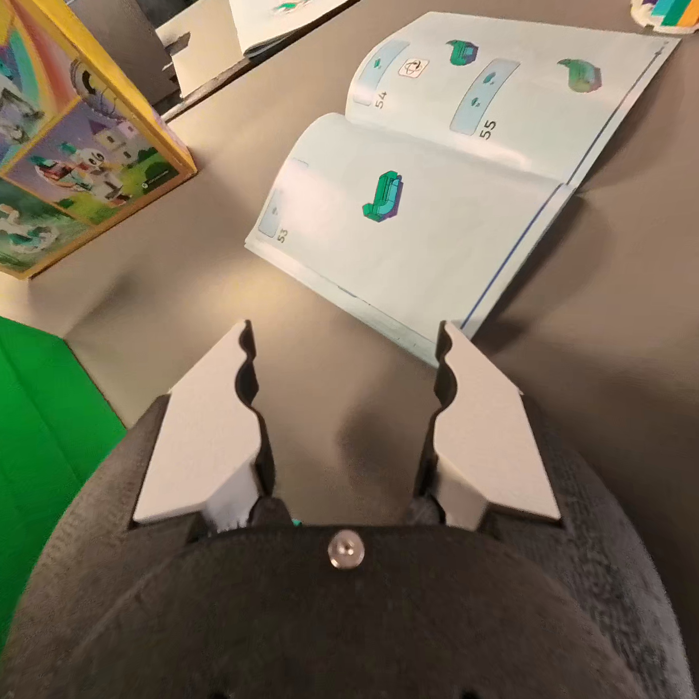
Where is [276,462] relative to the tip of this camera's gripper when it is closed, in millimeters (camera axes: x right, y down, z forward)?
(-42, 80, 16)

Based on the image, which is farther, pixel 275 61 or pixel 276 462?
pixel 275 61

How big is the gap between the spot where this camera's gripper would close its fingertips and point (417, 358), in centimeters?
4.5

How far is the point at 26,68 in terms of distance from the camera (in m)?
0.170

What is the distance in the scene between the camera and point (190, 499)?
61 mm

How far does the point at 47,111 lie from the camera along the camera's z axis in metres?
0.188

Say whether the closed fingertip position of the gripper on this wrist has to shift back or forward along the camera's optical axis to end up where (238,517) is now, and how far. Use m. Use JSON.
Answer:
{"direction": "back", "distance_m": 0.084}

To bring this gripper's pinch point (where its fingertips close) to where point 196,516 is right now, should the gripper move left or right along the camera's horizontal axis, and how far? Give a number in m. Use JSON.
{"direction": "left", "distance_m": 0.031}

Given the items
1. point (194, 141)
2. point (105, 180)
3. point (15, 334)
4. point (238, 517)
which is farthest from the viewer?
point (194, 141)

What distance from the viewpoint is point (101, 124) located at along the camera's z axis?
0.203 m

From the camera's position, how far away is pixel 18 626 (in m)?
0.045

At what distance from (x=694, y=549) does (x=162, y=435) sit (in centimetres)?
19.5

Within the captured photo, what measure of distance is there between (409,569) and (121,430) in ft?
0.714

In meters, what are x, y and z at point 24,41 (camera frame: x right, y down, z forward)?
(-0.180, -0.170, 0.162)

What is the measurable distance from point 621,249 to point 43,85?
345 millimetres

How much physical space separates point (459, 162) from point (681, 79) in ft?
0.427

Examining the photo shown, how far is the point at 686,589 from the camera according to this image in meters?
0.112

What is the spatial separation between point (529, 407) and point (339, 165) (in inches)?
7.65

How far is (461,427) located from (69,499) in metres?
0.160

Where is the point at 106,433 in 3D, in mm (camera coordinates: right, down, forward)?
(-148, 52, 179)

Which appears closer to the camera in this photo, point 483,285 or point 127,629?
point 127,629

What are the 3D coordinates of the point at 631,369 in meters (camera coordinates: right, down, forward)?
(0.131, 0.009, 0.136)

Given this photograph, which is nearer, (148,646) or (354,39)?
(148,646)

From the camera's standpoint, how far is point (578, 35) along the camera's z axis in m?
0.191

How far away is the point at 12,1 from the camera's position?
0.494 feet

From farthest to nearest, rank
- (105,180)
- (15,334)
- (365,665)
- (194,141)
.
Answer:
(194,141), (105,180), (15,334), (365,665)

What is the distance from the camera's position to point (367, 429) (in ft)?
0.525
